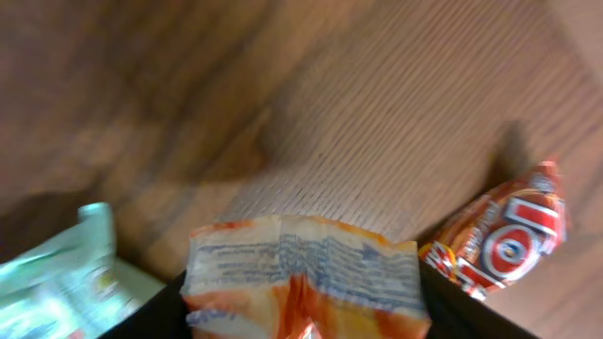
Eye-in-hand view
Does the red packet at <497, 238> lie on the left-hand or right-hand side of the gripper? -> Right
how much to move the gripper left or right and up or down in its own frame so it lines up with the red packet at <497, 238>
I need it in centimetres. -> 11.6 centimeters right and 4.0 centimeters down
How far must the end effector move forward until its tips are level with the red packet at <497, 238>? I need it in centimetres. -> Roughly 7.3 centimeters
